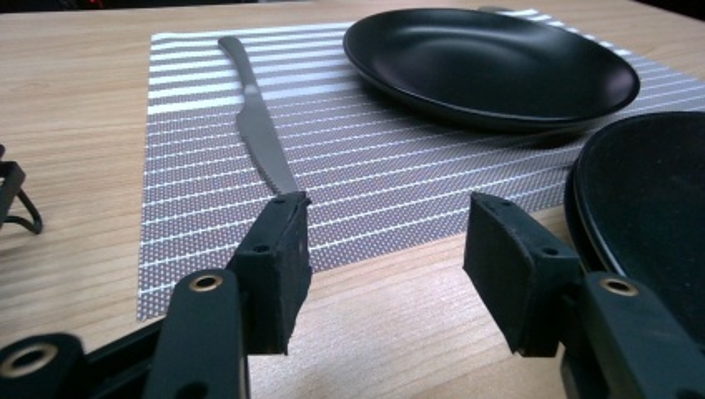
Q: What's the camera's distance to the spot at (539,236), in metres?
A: 0.08
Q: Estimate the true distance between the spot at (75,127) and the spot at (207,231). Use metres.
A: 0.13
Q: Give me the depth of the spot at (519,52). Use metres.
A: 0.32
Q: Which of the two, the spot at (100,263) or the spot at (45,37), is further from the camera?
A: spot at (45,37)
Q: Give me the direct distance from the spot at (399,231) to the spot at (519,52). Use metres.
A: 0.25
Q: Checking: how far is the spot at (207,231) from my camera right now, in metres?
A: 0.16
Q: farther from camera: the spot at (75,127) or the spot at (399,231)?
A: spot at (75,127)
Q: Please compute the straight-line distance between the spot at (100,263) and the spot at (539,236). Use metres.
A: 0.16
